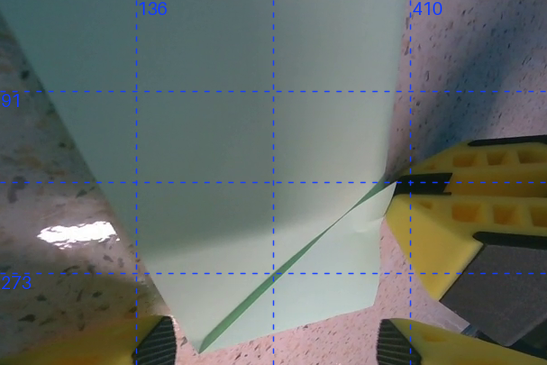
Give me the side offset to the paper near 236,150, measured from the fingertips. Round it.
left by 1 cm
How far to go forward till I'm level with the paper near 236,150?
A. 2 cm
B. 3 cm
A.
